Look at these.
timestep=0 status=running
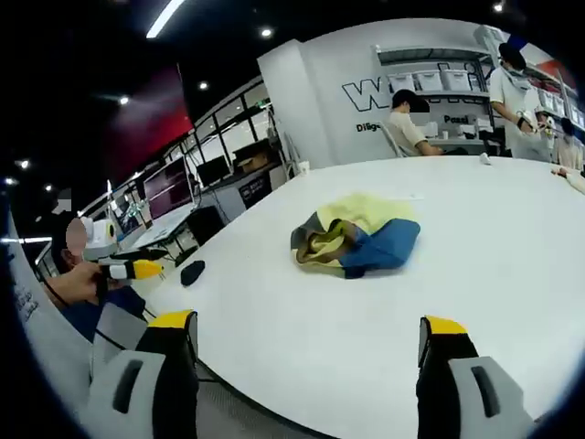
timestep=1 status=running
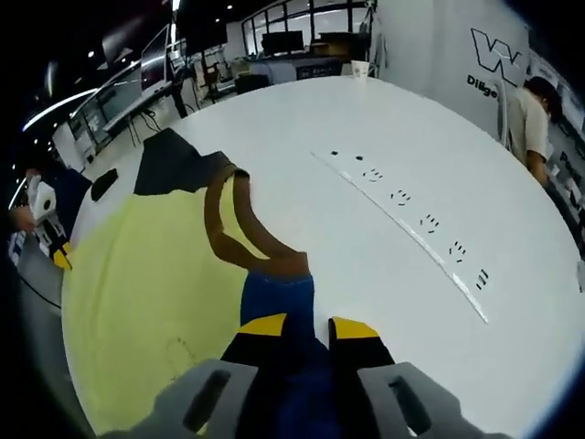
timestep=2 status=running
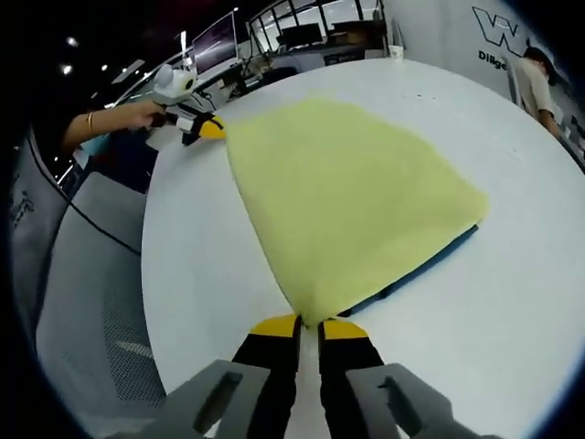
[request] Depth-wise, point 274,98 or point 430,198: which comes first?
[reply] point 430,198
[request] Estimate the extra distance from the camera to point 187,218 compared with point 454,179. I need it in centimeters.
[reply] 6.8 cm
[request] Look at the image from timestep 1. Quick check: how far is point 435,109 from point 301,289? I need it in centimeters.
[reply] 65.0 cm
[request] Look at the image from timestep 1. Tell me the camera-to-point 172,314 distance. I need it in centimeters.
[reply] 12.2 cm
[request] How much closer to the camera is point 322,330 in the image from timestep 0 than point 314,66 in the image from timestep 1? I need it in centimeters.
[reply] 119.7 cm
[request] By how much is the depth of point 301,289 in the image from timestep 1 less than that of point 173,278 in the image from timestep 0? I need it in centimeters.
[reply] 39.7 cm
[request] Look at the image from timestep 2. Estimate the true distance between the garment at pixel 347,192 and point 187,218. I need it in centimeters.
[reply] 19.7 cm
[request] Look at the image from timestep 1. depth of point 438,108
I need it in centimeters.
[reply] 42.5 cm
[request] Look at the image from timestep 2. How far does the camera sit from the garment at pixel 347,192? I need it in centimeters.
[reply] 17.0 cm
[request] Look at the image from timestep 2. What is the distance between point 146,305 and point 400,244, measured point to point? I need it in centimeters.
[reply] 27.1 cm
